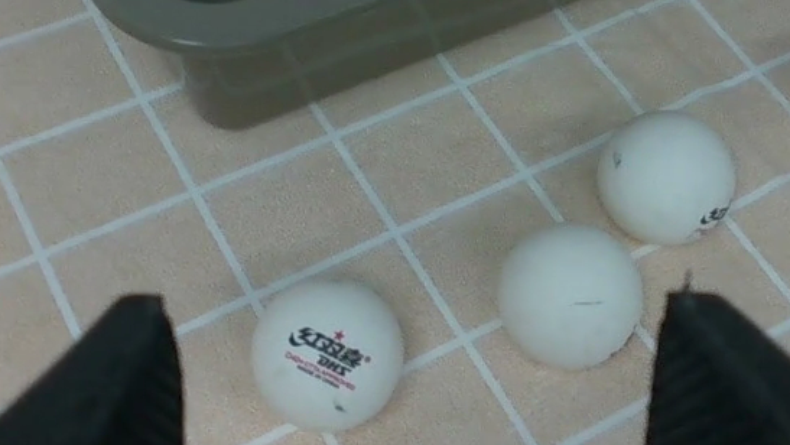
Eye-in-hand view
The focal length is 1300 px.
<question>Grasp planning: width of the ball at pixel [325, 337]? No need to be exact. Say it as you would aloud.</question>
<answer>four centimetres</answer>
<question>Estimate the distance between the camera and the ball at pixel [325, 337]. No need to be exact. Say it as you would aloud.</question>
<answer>thirty-two centimetres</answer>
